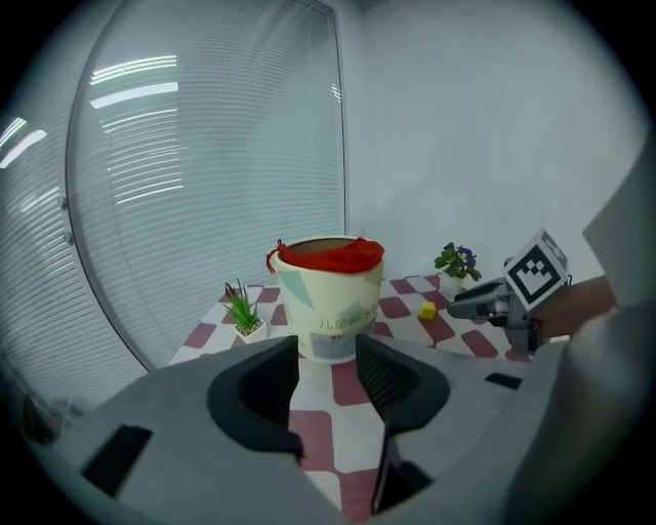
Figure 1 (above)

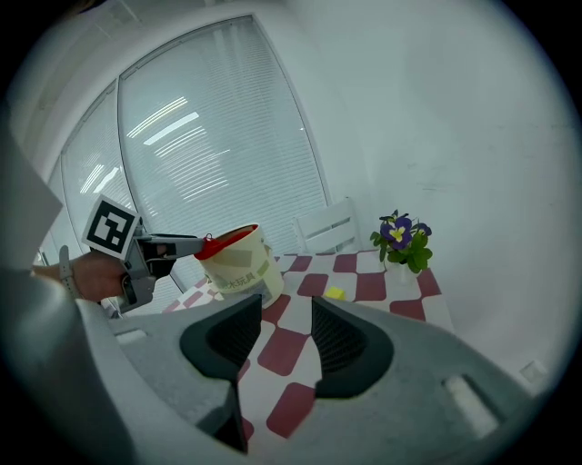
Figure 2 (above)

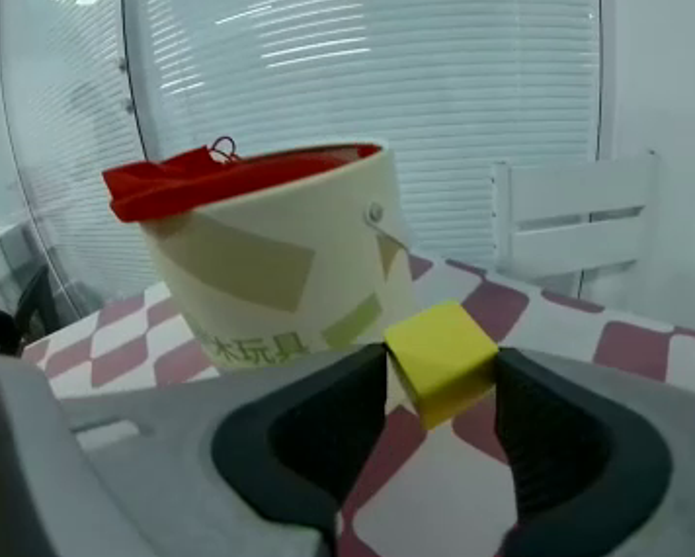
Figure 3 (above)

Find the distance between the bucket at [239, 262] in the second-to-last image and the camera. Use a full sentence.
The depth of the bucket at [239, 262] in the second-to-last image is 0.266 metres.
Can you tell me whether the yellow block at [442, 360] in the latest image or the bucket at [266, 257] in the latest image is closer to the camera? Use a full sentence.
Of the two, the yellow block at [442, 360] in the latest image and the bucket at [266, 257] in the latest image, the one nearest the camera is the yellow block.
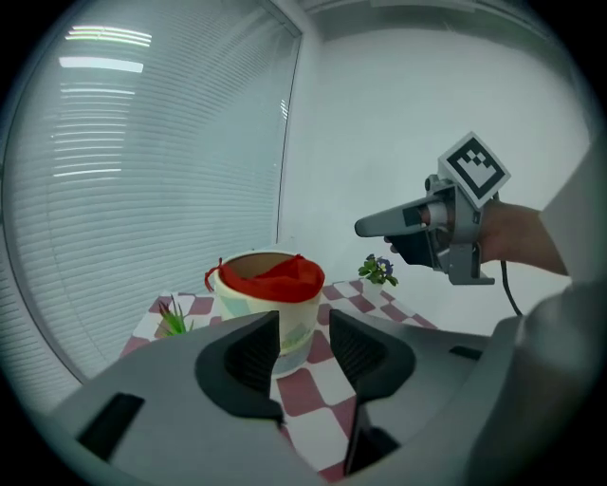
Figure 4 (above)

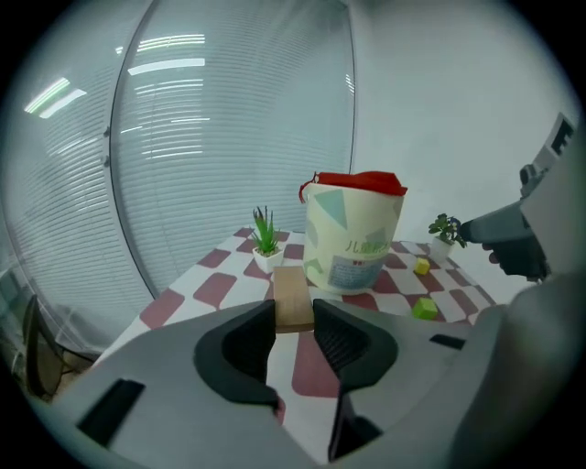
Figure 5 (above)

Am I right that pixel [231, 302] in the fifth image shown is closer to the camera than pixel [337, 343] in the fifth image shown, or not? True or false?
false
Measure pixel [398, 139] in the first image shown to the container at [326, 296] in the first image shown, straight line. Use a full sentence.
The distance separating pixel [398, 139] in the first image shown and the container at [326, 296] in the first image shown is roughly 0.976 metres.
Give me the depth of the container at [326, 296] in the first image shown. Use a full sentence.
Relative to the camera, the container at [326, 296] in the first image shown sits at a depth of 0.184 metres.
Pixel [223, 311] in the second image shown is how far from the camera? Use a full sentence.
Looking through the camera, pixel [223, 311] in the second image shown is about 0.064 metres away.
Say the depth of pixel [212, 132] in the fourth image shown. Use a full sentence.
Pixel [212, 132] in the fourth image shown lies at roughly 0.396 metres from the camera.
